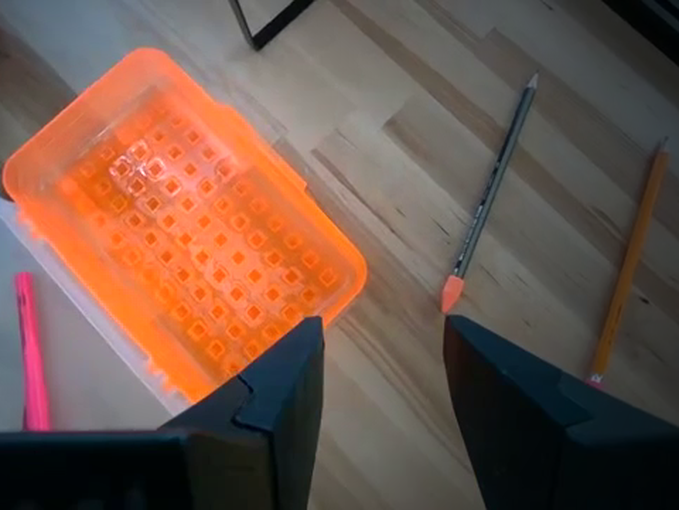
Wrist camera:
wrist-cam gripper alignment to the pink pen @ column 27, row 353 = 217mm left, then 106mm down
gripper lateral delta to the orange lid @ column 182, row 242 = 121mm left
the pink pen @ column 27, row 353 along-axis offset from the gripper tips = 157mm
